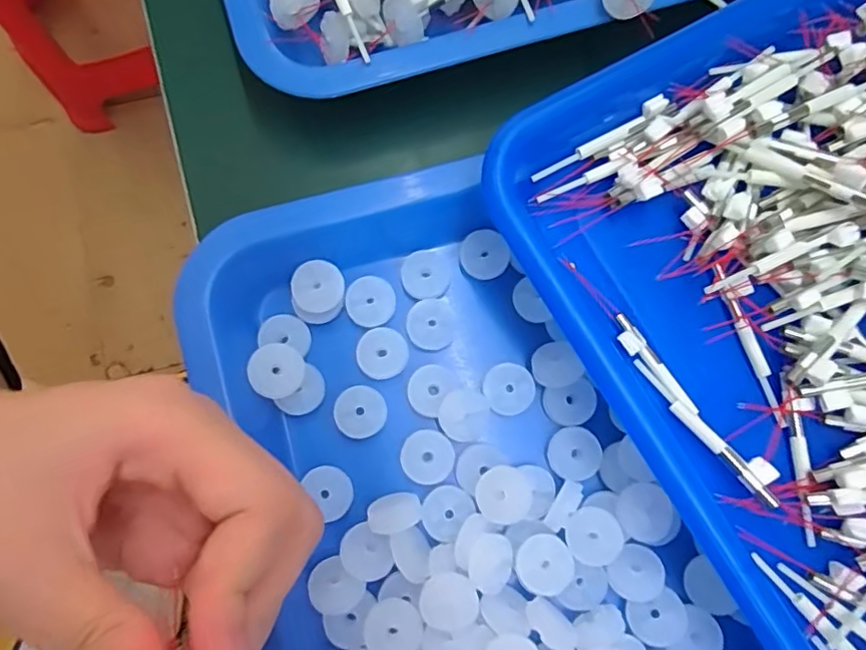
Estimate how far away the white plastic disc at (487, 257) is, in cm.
25.0
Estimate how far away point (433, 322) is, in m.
0.243
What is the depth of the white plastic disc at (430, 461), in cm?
23.3
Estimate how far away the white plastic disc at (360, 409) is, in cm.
23.7
